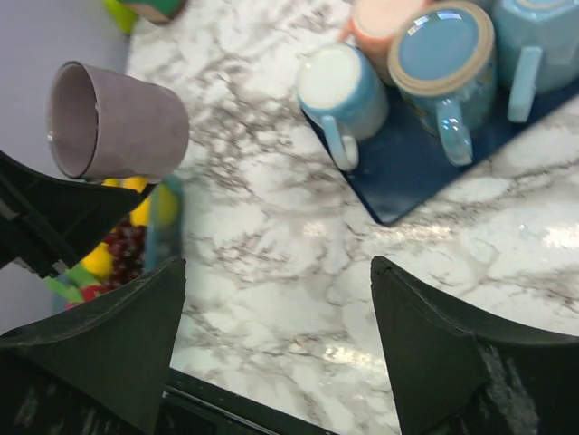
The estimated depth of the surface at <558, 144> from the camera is 34 cm.
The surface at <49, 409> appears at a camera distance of 7 cm.
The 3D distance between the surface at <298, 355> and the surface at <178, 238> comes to 28 cm.
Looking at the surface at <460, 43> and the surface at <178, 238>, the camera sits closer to the surface at <460, 43>.
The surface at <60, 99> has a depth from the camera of 30 cm.
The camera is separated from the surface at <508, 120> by 36 cm.
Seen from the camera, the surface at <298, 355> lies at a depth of 45 cm.
